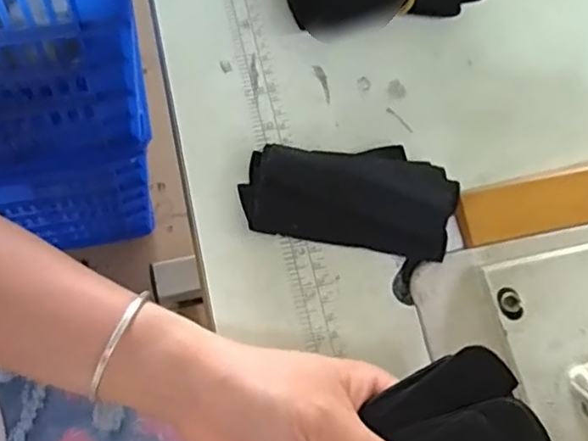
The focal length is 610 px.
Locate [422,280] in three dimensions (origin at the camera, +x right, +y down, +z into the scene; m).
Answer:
(0.073, 0.034, 0.369)

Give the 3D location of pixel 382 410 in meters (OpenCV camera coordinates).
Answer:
(0.038, 0.085, 0.284)

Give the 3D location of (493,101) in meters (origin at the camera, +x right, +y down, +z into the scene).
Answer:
(0.127, -0.078, 0.418)

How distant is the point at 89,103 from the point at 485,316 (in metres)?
0.471

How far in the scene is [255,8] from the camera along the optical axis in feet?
1.340

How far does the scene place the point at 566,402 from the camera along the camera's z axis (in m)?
0.342

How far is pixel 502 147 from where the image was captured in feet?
1.334

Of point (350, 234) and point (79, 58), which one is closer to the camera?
point (350, 234)

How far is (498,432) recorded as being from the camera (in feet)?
0.880

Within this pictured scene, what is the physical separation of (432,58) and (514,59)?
0.057 m

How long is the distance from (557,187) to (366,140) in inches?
4.46

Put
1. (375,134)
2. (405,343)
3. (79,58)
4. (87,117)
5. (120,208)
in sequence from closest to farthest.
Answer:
(405,343) < (375,134) < (79,58) < (87,117) < (120,208)

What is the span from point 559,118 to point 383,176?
0.431 ft

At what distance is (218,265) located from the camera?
35.3 centimetres

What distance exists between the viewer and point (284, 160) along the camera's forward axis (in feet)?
1.181

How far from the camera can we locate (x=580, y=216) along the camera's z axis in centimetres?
38.1

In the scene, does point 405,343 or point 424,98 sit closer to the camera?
point 405,343

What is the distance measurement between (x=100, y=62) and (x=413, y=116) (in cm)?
32.7

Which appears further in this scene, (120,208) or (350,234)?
(120,208)

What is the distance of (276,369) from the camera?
28.6 cm

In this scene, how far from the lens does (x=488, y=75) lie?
0.423 m

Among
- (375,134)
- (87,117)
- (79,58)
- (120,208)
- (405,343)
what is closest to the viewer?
(405,343)

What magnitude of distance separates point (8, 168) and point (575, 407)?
0.623 meters
